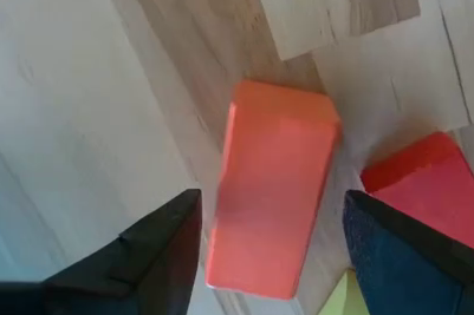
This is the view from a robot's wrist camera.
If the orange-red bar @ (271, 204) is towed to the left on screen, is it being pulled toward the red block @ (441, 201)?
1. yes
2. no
2

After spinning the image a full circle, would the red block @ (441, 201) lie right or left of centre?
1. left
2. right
2

